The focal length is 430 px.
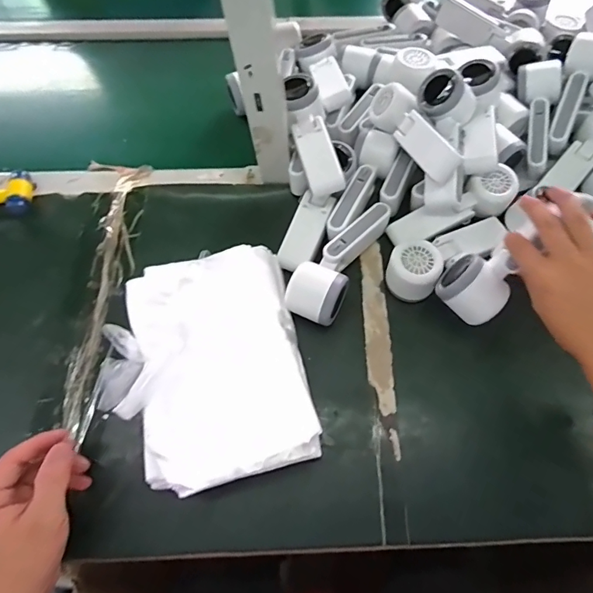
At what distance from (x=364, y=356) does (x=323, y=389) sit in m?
0.057

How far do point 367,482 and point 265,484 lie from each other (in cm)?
9.9

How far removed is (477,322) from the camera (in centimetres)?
42.2

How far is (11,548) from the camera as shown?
1.202 feet

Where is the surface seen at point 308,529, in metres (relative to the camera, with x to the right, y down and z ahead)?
(0.014, 0.215, 0.422)

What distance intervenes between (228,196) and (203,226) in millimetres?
51

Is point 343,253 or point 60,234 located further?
point 60,234

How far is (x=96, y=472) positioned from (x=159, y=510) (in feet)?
0.235

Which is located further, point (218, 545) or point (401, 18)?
point (401, 18)

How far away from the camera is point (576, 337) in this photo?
1.127ft

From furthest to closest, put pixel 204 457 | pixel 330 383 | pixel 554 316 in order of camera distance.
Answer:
1. pixel 330 383
2. pixel 204 457
3. pixel 554 316

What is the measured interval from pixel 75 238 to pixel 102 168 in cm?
11.2

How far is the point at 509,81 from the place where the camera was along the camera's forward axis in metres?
0.556

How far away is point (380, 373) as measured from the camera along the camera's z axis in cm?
46.2

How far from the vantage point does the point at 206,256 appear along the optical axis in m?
0.481

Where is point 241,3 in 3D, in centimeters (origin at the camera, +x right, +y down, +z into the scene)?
(-4.6, -25.2, 35.8)

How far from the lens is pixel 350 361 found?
47.3cm

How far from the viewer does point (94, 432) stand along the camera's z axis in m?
0.459

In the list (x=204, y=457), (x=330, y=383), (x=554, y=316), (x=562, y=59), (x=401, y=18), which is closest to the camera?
(x=554, y=316)

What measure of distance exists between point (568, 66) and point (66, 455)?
72.5 centimetres

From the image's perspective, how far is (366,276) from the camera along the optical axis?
1.678 feet

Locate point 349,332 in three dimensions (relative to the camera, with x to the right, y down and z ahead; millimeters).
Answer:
(61, 39, 485)

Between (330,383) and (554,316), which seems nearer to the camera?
(554,316)
